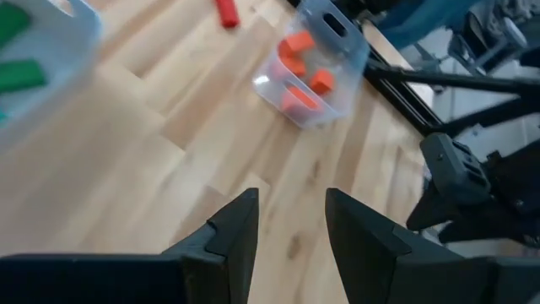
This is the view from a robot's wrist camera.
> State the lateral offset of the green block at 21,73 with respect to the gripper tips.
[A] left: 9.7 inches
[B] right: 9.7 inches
[A] left: 9.7 inches
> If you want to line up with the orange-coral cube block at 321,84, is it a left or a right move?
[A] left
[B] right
[B] right
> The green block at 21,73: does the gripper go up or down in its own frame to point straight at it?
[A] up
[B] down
[A] up
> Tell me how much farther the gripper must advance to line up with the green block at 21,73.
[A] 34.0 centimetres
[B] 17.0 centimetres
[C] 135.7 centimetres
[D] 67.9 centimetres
[B] 17.0 centimetres
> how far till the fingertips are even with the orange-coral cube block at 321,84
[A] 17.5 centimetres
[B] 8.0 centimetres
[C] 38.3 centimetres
[C] 38.3 centimetres
